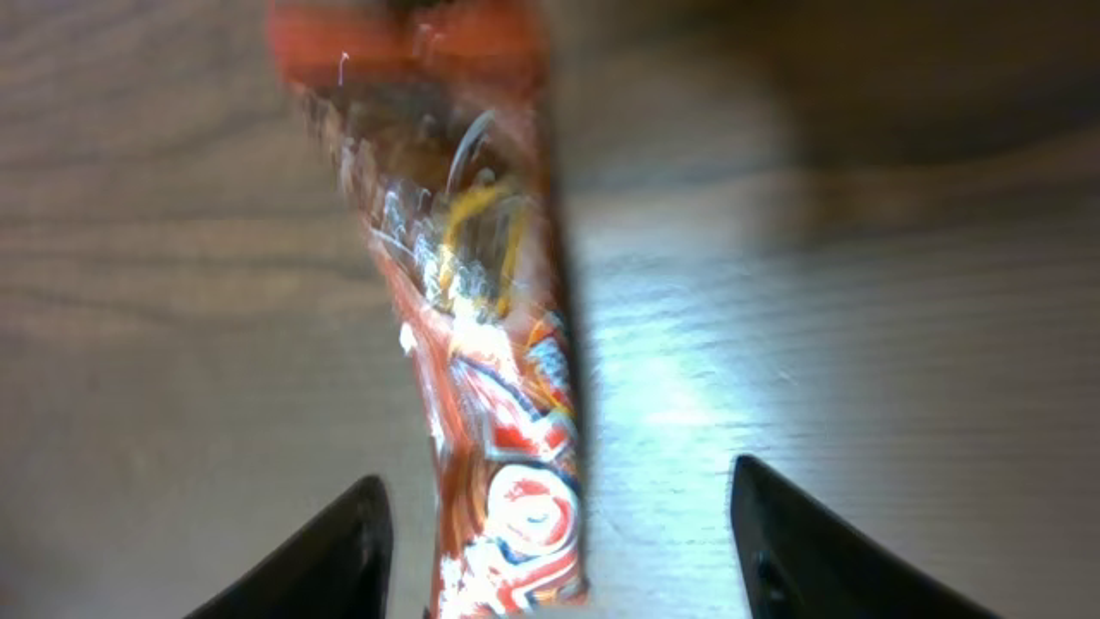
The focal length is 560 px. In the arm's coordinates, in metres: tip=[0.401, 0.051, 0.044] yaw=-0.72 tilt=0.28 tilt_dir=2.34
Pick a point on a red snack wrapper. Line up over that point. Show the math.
Red snack wrapper: at (418, 79)
Where the gripper would land: (605, 363)
Error right in the image ≈ -0.039 m
Error up in the image ≈ 0.068 m
Image right, in the arm's axes = (cos(yaw), sin(yaw)) = (cos(-0.72), sin(-0.72)) = (0.752, -0.659)
Image up, in the arm's axes = (-sin(yaw), cos(yaw)) = (0.659, 0.752)
Move = error right · image right + error up · image up = -0.039 · (0.752, -0.659) + 0.068 · (0.659, 0.752) = (0.015, 0.077) m
Goal = tip + move = (0.401, 0.051) + (0.015, 0.077) = (0.416, 0.128) m
Length of the move = √(0.015² + 0.077²) = 0.078 m
Lined up to begin with (within 0.02 m)? 0.078 ≥ 0.02, so no
